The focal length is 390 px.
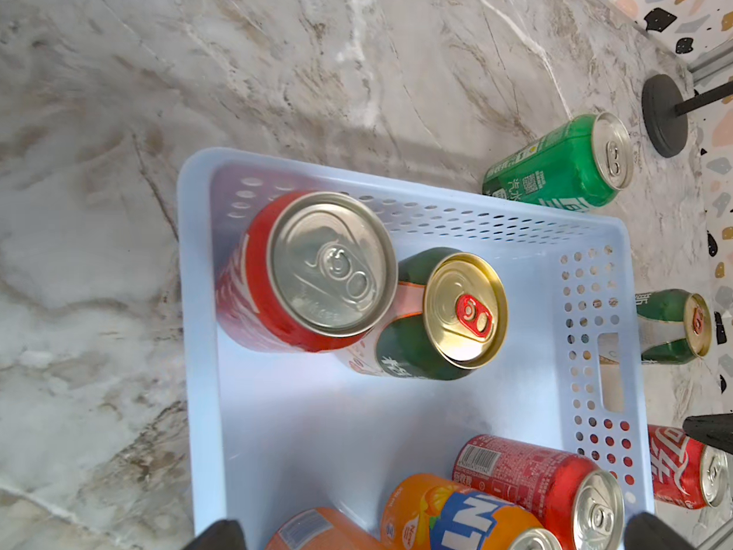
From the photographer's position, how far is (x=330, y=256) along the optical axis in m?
0.160

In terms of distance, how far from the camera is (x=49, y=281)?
22.1 centimetres

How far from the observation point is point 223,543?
8.8 centimetres

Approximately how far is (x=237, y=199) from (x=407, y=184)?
0.279 feet

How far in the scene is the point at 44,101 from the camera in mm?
234

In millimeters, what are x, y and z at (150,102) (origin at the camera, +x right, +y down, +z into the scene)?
(-116, -88, 254)

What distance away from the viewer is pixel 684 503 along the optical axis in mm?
284

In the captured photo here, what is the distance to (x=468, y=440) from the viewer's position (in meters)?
0.301

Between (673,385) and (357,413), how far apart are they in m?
0.482

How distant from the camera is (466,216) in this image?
265 millimetres

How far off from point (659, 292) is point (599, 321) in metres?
0.060

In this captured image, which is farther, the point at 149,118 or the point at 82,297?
the point at 149,118

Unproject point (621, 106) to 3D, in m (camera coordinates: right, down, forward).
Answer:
(0.346, -0.212, 0.497)

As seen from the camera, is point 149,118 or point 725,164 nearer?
point 149,118

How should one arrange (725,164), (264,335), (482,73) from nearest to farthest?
(264,335) → (482,73) → (725,164)

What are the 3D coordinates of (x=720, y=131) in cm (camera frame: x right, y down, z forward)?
(63.5, -24.3, 62.8)

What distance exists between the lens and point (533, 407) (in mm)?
345

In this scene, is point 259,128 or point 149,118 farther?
point 259,128

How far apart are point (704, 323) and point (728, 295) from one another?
1.484ft

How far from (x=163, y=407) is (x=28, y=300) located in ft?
0.247

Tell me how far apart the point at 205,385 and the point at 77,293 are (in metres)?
0.103

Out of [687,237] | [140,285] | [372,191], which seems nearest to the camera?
[372,191]

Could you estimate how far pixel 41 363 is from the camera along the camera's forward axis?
8.44 inches
